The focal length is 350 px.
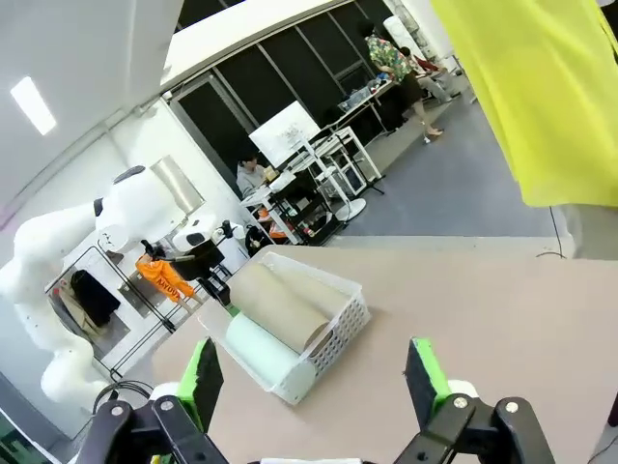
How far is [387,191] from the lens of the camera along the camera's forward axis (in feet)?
11.091

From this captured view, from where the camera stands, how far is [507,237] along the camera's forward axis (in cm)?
175.5

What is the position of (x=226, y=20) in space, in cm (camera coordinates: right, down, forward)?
(-113.9, -302.1, 395.7)

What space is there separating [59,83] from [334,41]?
4.418m

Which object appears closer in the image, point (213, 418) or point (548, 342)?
point (548, 342)

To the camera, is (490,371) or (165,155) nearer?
(490,371)

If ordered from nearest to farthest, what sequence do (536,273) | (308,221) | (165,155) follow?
1. (536,273)
2. (308,221)
3. (165,155)

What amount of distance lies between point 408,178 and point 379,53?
1412 millimetres

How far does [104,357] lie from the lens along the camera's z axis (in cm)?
367.3

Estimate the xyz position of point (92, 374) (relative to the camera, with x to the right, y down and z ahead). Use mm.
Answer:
(-669, 396, 873)

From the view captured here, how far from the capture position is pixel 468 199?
7.609 ft

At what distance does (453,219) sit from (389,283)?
1.846 metres

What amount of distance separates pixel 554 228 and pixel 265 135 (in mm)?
2529

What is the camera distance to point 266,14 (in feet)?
13.890

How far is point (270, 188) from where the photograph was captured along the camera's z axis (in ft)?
10.485

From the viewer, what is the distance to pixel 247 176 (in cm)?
399.9

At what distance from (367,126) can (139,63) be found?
3515mm

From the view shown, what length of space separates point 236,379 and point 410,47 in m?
6.427

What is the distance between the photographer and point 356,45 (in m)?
5.270

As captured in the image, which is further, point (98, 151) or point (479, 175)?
point (98, 151)

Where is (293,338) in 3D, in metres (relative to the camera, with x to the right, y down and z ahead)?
(-0.025, 0.134, 0.487)

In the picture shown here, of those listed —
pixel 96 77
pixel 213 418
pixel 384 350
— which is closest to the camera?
pixel 384 350

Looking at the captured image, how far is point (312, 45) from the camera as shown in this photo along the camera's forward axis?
16.066 feet
